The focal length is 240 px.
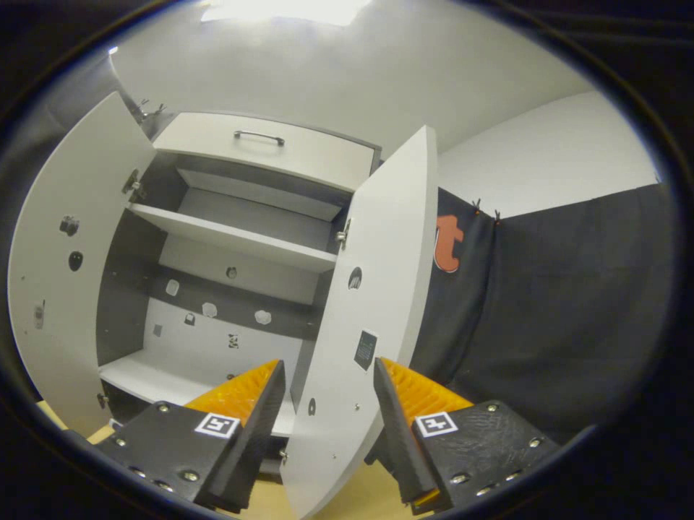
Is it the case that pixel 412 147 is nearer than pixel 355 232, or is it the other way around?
pixel 412 147

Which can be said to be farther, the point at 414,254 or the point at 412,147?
the point at 412,147

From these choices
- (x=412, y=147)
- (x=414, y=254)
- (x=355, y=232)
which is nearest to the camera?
(x=414, y=254)

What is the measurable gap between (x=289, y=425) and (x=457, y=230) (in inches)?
39.84

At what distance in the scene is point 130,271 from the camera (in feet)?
1.306

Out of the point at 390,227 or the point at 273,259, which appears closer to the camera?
the point at 390,227

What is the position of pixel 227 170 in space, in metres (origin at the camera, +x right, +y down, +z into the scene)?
(-0.268, -0.234, 0.444)

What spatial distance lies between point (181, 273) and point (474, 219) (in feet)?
4.108

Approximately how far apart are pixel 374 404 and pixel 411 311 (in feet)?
0.317

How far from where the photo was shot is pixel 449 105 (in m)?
1.657

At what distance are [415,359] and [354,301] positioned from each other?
651 mm

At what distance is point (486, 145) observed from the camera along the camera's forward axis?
5.859 feet

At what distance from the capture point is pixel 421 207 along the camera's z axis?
8.00 inches

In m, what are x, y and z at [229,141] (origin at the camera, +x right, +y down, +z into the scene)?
(-0.251, -0.300, 0.401)

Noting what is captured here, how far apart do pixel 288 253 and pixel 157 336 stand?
0.546 metres

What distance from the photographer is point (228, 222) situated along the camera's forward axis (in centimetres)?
65.0

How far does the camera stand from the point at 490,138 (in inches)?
69.28

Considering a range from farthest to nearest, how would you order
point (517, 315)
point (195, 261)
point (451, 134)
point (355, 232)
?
point (451, 134), point (517, 315), point (195, 261), point (355, 232)

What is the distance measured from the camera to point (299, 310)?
0.677 m

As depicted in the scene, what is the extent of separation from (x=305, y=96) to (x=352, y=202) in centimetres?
224.7

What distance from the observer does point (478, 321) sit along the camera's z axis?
904 mm

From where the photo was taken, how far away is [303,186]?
475 millimetres

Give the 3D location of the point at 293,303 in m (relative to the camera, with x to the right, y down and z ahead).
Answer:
(-0.159, 0.150, 0.675)
